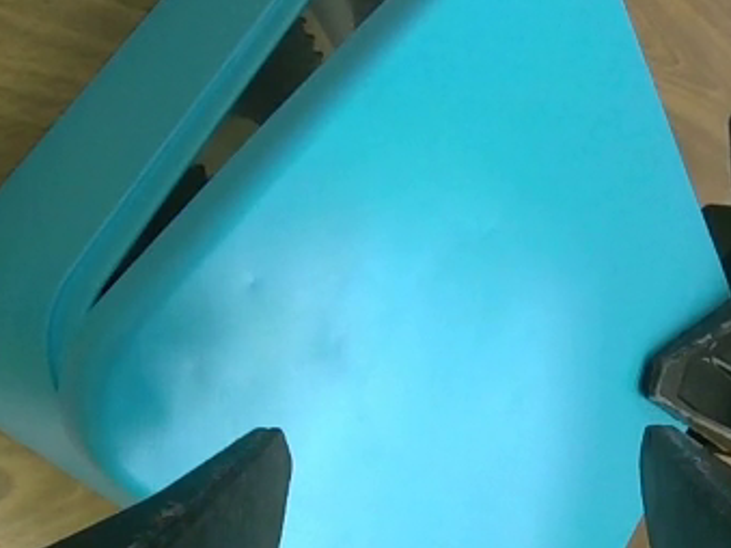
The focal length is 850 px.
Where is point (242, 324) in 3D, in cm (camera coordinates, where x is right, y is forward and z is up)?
(-2.4, 17.1, -1.0)

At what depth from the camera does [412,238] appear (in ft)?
0.643

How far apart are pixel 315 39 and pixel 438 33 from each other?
74mm

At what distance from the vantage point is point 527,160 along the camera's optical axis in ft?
0.717

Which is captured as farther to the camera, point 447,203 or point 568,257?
point 568,257

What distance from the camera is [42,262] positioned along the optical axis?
0.179 meters

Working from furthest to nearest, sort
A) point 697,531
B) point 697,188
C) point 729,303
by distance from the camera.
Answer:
point 697,188 > point 729,303 > point 697,531

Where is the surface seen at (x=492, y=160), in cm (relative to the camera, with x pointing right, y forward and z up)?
(3.2, 21.0, 2.8)

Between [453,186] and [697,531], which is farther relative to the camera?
[453,186]

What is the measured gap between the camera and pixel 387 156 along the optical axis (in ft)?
0.622

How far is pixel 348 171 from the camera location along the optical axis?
0.603ft

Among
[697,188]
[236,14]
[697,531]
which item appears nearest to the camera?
[697,531]

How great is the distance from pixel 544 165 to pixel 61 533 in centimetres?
16.1

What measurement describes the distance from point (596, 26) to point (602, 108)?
2.2 centimetres

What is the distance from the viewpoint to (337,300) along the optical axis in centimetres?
18.4

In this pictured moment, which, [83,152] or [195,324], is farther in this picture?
[83,152]

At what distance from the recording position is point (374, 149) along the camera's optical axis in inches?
7.38

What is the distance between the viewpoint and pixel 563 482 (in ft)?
0.788

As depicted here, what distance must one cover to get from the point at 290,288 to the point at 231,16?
0.258 ft

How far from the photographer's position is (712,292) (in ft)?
0.938

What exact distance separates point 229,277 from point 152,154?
3.7 cm

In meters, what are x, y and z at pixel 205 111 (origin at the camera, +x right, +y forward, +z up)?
(-0.035, 0.195, 0.036)
